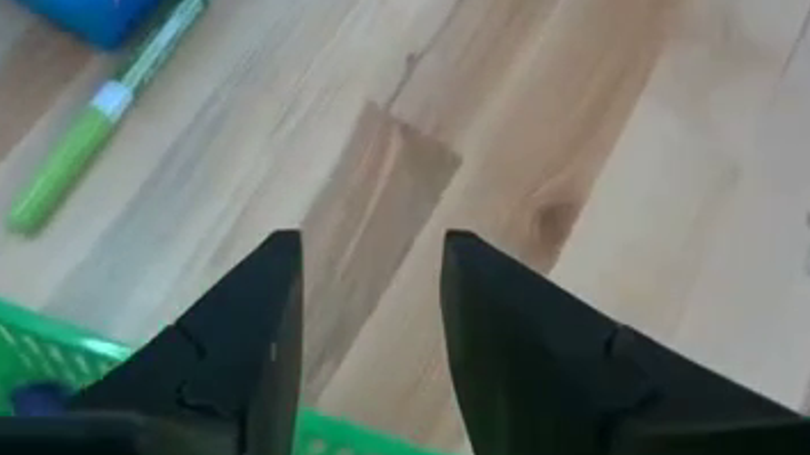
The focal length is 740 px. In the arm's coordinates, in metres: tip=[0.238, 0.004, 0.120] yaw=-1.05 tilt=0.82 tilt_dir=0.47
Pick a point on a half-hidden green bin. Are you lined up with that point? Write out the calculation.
Half-hidden green bin: pixel (8, 385)
Where the gripper would land, going straight down: (324, 397)
Offset right in the picture: about -0.093 m
Offset up in the picture: about 0.001 m
Picture right, in the arm's axes = (cos(yaw), sin(yaw)) = (cos(-1.05), sin(-1.05)) = (0.498, -0.867)
Picture up, in the arm's axes = (-sin(yaw), cos(yaw)) = (0.867, 0.498)
Move = offset right * picture right + offset up * picture up = -0.093 * (0.498, -0.867) + 0.001 * (0.867, 0.498) = (-0.045, 0.081) m
New position = tip + move = (0.238, 0.004) + (-0.045, 0.081) = (0.193, 0.085) m
Distance to move = sqrt((-0.045)^2 + 0.081^2) = 0.093 m
Lined up (within 0.02 m)? 0.093 >= 0.02, so no
